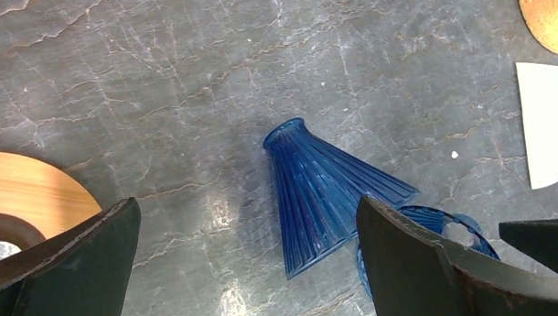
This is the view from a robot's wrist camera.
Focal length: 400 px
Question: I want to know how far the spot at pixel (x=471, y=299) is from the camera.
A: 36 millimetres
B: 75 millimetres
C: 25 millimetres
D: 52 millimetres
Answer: B: 75 millimetres

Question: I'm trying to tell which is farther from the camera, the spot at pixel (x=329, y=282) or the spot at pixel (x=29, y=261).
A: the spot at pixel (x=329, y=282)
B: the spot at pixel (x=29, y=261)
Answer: A: the spot at pixel (x=329, y=282)

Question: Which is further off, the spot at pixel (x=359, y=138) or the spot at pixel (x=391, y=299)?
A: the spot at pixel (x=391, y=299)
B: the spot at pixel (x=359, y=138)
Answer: B: the spot at pixel (x=359, y=138)

